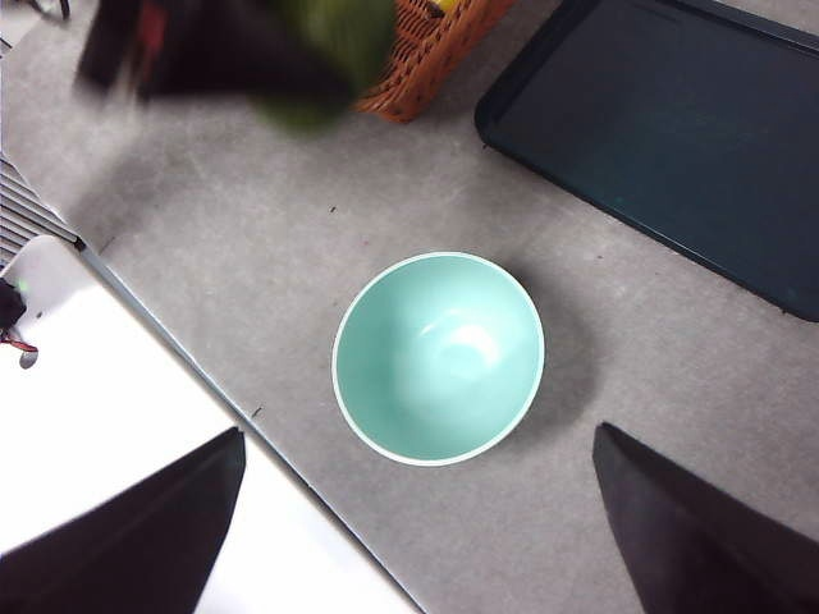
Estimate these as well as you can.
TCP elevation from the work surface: 225 mm
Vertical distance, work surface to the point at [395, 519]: 0 mm
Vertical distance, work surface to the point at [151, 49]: 223 mm
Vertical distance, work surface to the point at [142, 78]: 216 mm
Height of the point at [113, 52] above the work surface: 213 mm
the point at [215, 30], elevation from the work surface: 225 mm
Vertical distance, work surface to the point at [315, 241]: 0 mm
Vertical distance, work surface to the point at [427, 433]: 18 mm
